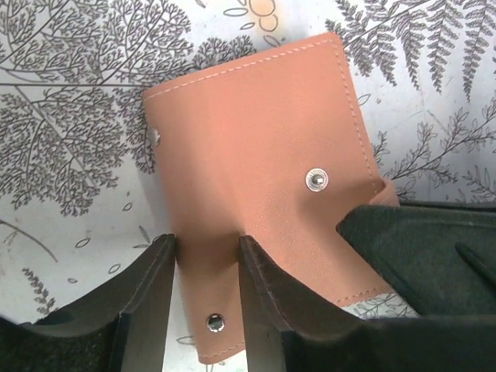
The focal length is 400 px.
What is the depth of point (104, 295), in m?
0.088
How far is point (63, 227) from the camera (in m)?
0.146
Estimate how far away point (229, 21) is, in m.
0.157
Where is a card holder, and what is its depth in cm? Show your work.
Pixel: (269, 171)
Opposite edges: (171, 227), (375, 165)
Span in the image = sqrt((375 - 171)**2 + (227 - 165)**2) = 213 px
Actual span ~ 8.2 cm
Distance = focal length * actual span / span in the image = 400 * 8.2 / 213 = 15.4 cm
